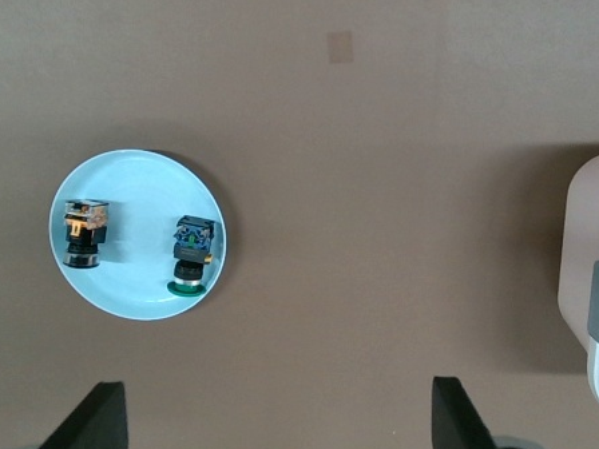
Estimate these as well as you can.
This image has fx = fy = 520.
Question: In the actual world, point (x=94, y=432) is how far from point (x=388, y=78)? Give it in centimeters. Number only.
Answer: 42.7

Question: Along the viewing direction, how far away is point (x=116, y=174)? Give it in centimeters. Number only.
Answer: 53.0

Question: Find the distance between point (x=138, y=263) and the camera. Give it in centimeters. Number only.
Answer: 55.8

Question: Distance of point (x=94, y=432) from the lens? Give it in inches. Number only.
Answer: 5.2

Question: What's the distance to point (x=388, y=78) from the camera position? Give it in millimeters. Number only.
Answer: 489

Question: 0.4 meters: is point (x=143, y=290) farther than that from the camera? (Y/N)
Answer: Y.

